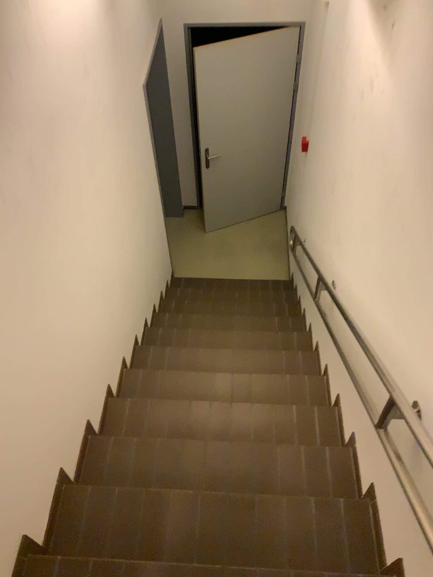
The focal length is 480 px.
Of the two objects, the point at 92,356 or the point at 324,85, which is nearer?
the point at 92,356

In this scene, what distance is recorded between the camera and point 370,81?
74.7 inches

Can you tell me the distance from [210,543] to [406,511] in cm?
71

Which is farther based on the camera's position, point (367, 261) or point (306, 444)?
point (306, 444)

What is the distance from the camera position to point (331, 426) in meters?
2.38

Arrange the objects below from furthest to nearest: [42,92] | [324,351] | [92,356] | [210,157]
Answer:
[210,157], [324,351], [92,356], [42,92]

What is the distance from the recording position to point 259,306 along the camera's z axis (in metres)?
4.00

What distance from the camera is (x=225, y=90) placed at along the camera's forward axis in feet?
13.4

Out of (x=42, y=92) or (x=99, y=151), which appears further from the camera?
(x=99, y=151)

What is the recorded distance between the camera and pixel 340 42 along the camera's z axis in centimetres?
250

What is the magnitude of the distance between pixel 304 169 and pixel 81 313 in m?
2.71

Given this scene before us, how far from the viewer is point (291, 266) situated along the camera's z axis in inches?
183

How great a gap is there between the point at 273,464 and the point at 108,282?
3.92 feet

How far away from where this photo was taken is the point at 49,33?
5.51ft

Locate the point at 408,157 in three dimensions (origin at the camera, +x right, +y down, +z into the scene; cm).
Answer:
(59, -38, 147)

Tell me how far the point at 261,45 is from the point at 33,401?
3457 mm

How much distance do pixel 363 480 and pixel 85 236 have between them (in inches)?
59.6

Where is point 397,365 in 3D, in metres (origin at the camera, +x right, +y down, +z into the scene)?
(0.57, 0.26, 1.51)

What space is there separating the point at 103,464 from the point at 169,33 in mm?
3375

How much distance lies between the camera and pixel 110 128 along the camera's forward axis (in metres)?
2.46

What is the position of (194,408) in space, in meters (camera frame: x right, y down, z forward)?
(-0.11, 0.66, 2.52)

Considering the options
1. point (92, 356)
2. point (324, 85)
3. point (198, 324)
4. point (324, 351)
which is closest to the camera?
point (92, 356)

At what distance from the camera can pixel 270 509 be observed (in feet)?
5.94
